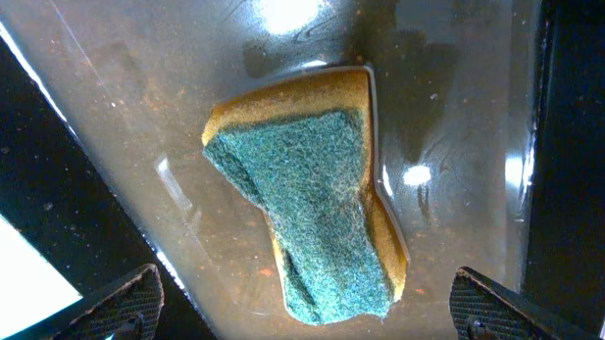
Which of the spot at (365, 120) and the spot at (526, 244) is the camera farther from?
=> The spot at (526, 244).
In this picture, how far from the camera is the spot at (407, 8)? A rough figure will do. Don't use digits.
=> Four inches.
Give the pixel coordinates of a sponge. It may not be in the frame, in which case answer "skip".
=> (307, 187)
